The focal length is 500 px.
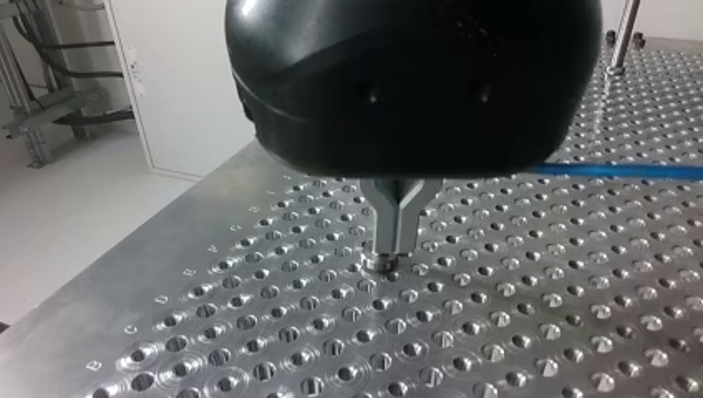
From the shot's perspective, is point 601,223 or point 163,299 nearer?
point 163,299

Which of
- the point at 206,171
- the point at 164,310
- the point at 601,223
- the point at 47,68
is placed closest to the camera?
the point at 164,310

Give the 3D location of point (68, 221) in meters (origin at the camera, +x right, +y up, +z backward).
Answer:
(-0.847, -0.020, -1.487)

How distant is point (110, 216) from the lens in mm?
1504

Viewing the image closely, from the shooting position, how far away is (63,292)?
232 mm

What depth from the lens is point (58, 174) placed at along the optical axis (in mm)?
1717

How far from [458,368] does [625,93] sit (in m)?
0.355

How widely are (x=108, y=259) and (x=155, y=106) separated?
143.5 centimetres

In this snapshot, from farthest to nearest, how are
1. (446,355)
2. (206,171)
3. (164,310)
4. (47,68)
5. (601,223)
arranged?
1. (47,68)
2. (206,171)
3. (601,223)
4. (164,310)
5. (446,355)

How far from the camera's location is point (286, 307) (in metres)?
0.225

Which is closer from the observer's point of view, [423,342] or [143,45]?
[423,342]

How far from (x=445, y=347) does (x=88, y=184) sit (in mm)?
1723

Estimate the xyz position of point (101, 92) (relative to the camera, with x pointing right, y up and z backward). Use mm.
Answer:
(-940, 451, -1863)

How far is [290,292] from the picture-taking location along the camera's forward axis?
233mm

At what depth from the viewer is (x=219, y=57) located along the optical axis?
1.372 m

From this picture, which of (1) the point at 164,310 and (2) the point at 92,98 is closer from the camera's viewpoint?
(1) the point at 164,310

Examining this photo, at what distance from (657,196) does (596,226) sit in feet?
0.188

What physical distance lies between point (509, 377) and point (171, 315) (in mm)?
143

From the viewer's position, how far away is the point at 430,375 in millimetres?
194

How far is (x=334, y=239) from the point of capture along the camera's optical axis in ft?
0.894

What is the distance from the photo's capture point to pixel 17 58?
1687 mm

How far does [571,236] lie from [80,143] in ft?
6.633

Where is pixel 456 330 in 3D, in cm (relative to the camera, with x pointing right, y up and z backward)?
(4.2, -4.9, -21.3)
